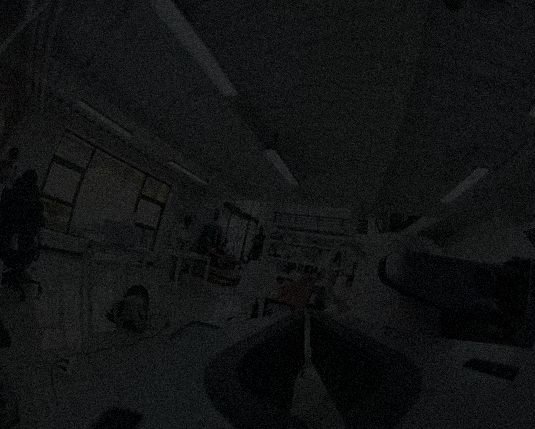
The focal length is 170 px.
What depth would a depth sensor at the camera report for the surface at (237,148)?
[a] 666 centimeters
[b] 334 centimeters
[b] 334 centimeters
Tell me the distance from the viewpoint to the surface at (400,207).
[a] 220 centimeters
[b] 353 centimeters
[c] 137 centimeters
[b] 353 centimeters
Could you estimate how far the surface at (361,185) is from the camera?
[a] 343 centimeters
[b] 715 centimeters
[a] 343 centimeters
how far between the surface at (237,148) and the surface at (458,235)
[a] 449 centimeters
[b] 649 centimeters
[b] 649 centimeters
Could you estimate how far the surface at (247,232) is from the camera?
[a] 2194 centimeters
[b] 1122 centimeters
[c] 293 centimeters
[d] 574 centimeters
[d] 574 centimeters
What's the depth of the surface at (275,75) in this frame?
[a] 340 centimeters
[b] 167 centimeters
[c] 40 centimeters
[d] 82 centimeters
[b] 167 centimeters
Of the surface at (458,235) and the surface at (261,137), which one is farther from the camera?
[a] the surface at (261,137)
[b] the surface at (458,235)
[b] the surface at (458,235)
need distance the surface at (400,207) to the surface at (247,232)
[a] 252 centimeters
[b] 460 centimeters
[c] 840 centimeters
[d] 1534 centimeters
[b] 460 centimeters
